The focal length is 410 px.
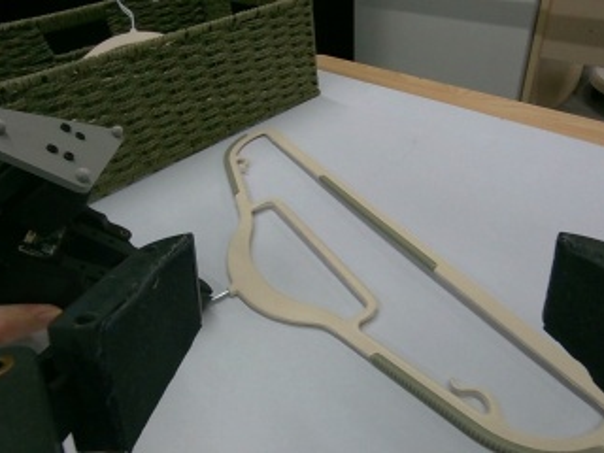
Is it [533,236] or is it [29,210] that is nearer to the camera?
[29,210]

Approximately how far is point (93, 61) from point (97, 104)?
0.036 m

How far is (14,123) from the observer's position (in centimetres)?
19.9

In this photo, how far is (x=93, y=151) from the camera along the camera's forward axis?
218mm

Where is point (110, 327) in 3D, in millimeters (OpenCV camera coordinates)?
(-28, 15, 63)

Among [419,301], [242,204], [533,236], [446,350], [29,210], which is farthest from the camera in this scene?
[242,204]

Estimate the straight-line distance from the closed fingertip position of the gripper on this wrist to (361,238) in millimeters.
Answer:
207

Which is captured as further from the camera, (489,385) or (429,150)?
(429,150)

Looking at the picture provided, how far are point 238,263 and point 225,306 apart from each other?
1.51 inches

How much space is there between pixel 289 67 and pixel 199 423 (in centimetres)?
39.8

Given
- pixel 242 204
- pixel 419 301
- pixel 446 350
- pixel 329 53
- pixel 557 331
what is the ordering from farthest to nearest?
1. pixel 329 53
2. pixel 242 204
3. pixel 419 301
4. pixel 446 350
5. pixel 557 331

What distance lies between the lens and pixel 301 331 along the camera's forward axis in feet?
0.847

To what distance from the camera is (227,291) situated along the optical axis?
0.961ft

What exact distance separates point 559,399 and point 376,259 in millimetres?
140

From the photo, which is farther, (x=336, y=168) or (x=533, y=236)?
(x=336, y=168)

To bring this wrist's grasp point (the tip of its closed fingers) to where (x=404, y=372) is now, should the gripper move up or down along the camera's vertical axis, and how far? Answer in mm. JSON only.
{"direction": "down", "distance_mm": 75}

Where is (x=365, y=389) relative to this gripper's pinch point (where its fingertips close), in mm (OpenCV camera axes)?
(17, 83, 111)

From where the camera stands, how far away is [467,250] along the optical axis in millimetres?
291

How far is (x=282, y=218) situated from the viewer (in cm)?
35.0

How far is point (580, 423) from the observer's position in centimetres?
19.0

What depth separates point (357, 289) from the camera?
0.904 ft

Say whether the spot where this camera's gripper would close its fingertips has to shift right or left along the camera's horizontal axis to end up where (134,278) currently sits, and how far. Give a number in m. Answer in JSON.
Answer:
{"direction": "left", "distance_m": 0.047}

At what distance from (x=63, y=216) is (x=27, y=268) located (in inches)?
1.17

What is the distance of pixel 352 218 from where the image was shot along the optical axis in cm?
33.7

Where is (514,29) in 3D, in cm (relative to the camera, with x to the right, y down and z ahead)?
(69.4, -64.5, 127.9)

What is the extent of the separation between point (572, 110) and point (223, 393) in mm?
1892

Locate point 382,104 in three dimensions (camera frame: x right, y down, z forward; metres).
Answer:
(0.098, -0.148, 0.493)
